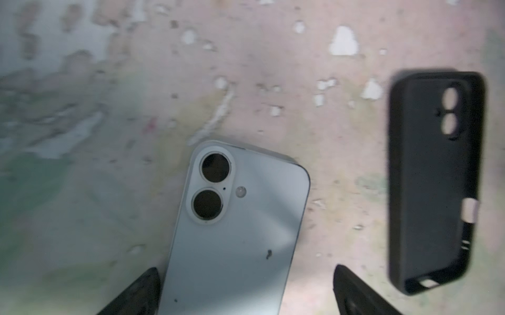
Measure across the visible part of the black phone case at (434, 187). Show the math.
Real span ≈ 15.2 cm
Edges: (432, 280), (437, 72)
Span in pixels = √((437 - 432)² + (280 - 72)²) = 208 px
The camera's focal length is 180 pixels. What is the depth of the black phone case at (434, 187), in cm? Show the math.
Depth = focal length · real span / span in pixels = 180 · 15.2 / 208 = 13.2 cm
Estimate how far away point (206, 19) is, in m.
0.092
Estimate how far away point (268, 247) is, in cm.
9.5
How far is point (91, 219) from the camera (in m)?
0.086
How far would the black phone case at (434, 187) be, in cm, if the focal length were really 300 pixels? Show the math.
Depth = focal length · real span / span in pixels = 300 · 15.2 / 208 = 21.9 cm
